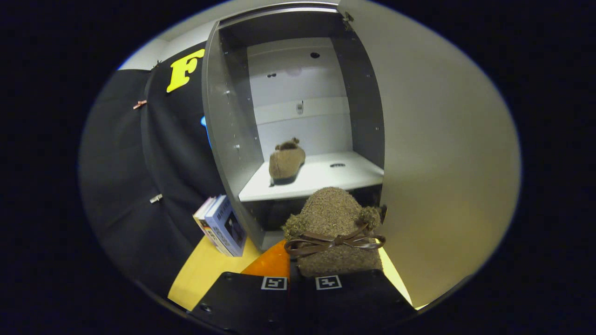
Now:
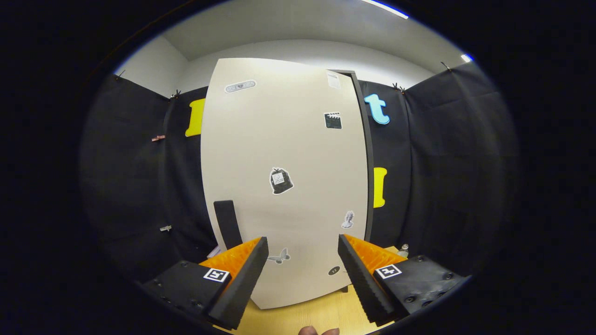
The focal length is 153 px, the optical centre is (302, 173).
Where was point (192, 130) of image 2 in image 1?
[174, 85]
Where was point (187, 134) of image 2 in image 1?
[168, 90]
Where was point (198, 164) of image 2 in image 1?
[181, 116]
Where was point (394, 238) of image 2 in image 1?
hidden
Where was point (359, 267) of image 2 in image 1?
on the gripper
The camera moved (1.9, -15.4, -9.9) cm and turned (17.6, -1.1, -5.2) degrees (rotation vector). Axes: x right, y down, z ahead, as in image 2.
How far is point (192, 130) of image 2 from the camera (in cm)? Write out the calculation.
In image 1: (174, 85)
Lens distortion: too large to triangulate
Estimated depth ≈ 74.8 cm
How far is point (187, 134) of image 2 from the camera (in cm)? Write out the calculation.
In image 1: (168, 90)
Lens distortion: too large to triangulate
Estimated depth ≈ 74.3 cm
